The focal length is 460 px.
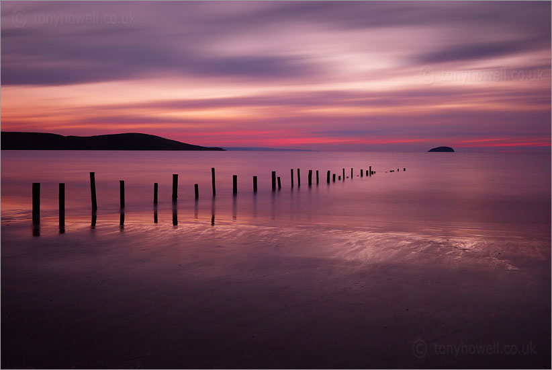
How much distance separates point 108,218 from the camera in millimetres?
14078

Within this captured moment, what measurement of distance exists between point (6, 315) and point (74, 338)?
1.23 m

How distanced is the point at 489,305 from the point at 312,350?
265 cm

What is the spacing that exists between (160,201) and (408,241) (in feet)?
43.7

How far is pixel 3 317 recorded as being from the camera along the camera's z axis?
17.6 feet

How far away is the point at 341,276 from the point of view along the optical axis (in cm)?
711

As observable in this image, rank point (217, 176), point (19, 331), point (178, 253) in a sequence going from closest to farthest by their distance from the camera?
point (19, 331) → point (178, 253) → point (217, 176)

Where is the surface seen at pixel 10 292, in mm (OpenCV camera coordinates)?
(-3591, 1457, 6227)

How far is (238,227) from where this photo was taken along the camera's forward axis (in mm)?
12195

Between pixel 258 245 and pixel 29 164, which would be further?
pixel 29 164

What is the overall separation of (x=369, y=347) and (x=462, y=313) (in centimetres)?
158

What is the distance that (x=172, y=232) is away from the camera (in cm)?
1111

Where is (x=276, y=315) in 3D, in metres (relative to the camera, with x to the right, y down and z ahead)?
(0.00, 1.57, 5.54)

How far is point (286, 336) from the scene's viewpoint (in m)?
4.98

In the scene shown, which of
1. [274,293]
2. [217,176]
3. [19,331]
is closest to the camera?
[19,331]

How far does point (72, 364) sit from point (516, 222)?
47.2ft

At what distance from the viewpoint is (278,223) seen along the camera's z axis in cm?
1343

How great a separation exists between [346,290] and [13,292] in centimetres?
454

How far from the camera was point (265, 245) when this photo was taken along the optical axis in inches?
375

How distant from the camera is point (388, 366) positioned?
14.7 feet

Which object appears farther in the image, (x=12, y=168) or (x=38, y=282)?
(x=12, y=168)

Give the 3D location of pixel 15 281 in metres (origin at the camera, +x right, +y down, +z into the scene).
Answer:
(-3.83, 1.41, 6.76)

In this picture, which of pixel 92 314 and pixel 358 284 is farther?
pixel 358 284
